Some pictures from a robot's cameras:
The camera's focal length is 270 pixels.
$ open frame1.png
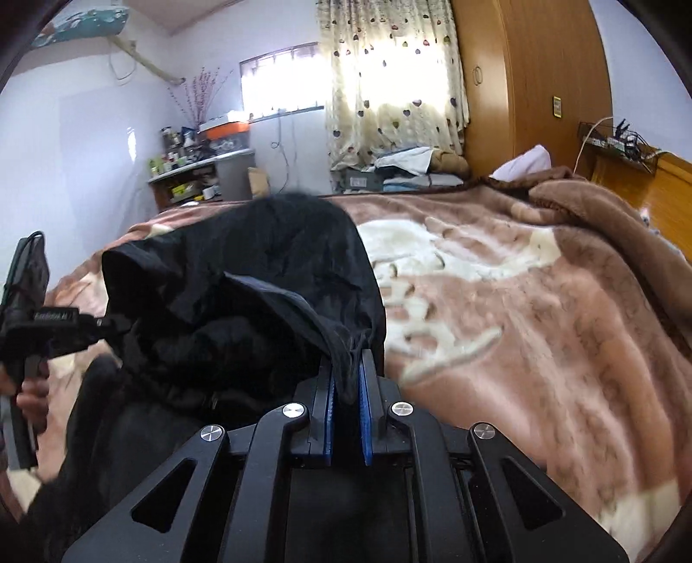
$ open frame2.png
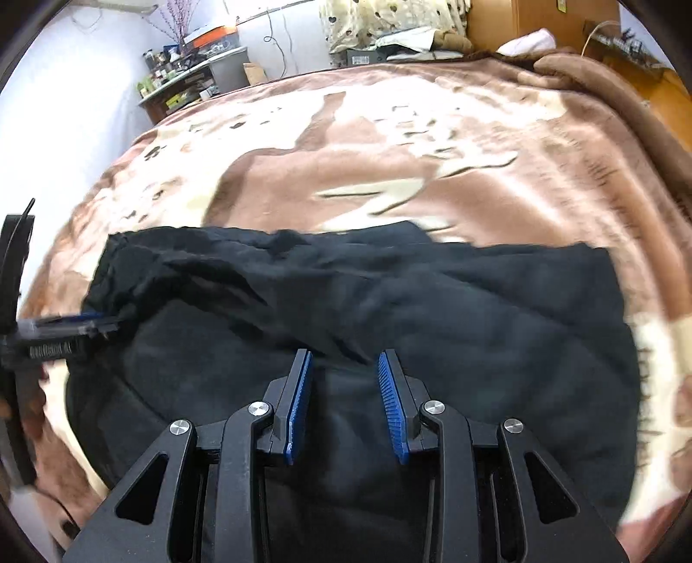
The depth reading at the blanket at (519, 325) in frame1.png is 33 cm.
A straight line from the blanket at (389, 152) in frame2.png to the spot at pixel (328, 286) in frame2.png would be 30 cm long.
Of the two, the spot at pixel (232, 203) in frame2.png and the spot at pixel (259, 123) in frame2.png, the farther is the spot at pixel (259, 123) in frame2.png.
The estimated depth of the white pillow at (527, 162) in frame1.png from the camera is 68 cm.
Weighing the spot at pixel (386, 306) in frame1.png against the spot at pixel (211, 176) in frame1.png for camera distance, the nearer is the spot at pixel (386, 306) in frame1.png.
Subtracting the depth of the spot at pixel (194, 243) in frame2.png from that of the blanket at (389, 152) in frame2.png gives 17 cm.
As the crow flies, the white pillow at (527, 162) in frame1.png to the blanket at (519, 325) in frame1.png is 71 cm.
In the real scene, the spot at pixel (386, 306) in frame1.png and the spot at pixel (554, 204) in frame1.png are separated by 46 cm, point to point.
